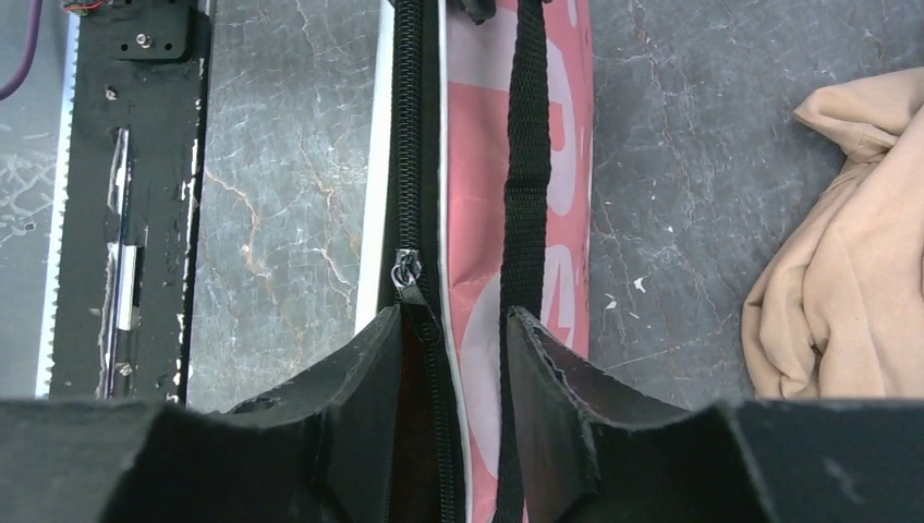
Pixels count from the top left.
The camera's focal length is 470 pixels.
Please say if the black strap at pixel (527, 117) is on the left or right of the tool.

I'm going with right.

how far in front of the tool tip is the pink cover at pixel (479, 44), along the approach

About 6.3 centimeters.

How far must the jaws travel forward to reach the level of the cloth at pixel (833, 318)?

About 7.4 centimeters.

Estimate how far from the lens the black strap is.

I'd estimate 14.7 centimeters.

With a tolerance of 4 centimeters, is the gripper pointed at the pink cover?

no

